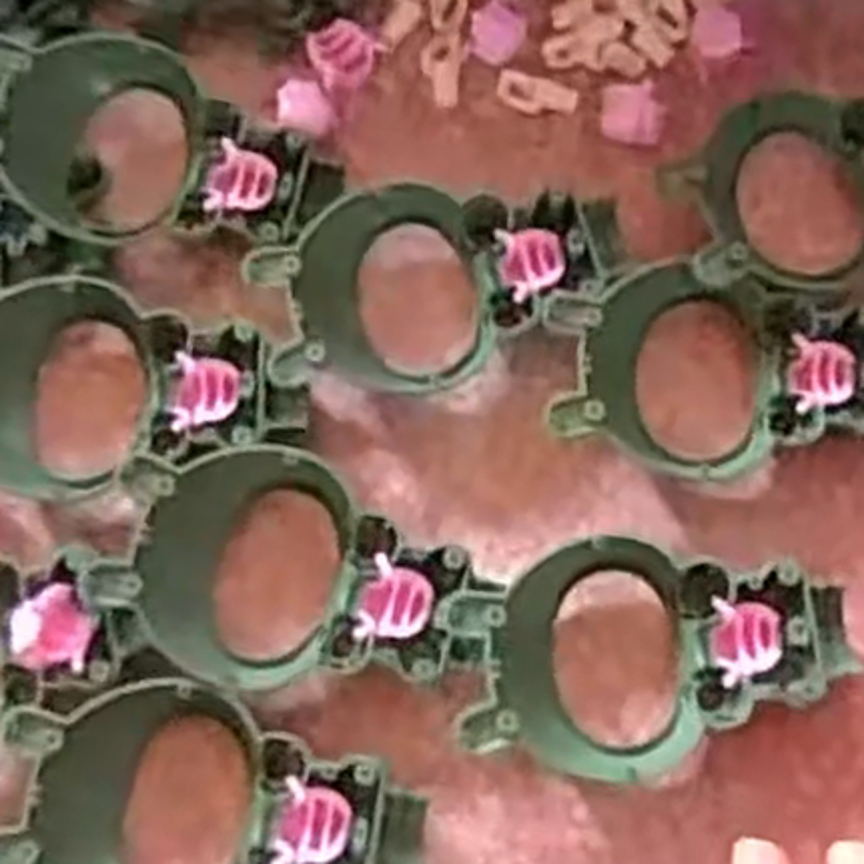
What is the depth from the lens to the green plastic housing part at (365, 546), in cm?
34.6
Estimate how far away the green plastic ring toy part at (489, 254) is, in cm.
37.0
